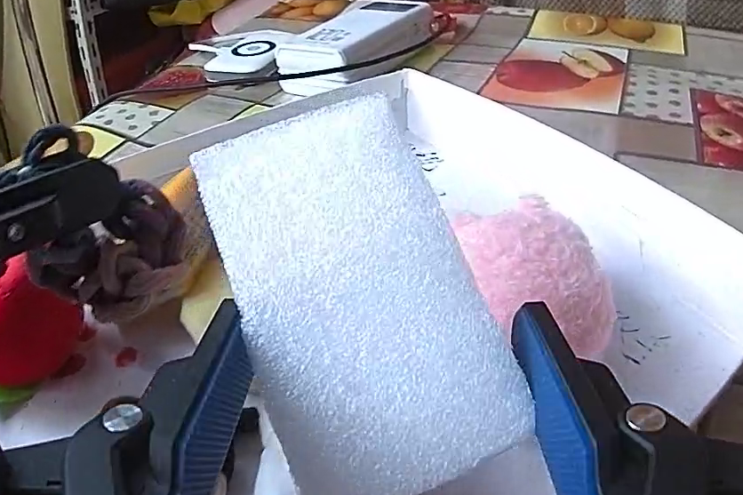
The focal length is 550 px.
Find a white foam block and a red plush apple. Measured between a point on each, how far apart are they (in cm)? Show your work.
White foam block: at (387, 371), depth ≈ 9.9 cm
Red plush apple: at (22, 335), depth ≈ 16.2 cm
Offset in the image plane ≈ 13.4 cm
Depth offset = 16.2 − 9.9 = 6.3 cm
Total distance = √(offset in the image plane² + depth offset²) = √(13.4² + 6.3²) = 14.8 cm
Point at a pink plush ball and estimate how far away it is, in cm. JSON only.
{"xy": [525, 255], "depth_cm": 17.3}
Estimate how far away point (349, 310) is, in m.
0.105
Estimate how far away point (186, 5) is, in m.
1.036
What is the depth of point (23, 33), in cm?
75.5
